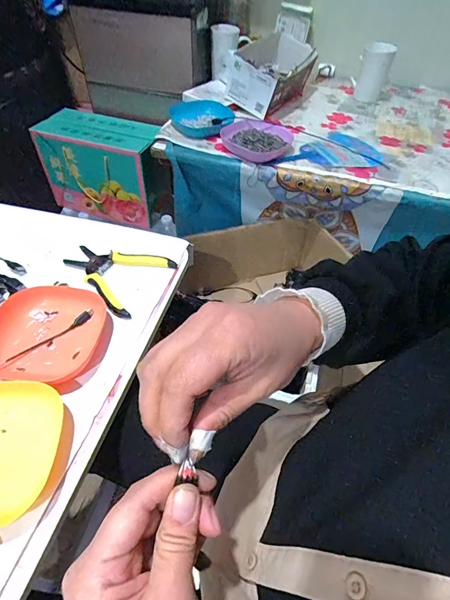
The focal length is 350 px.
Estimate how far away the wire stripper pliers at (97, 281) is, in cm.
52.7
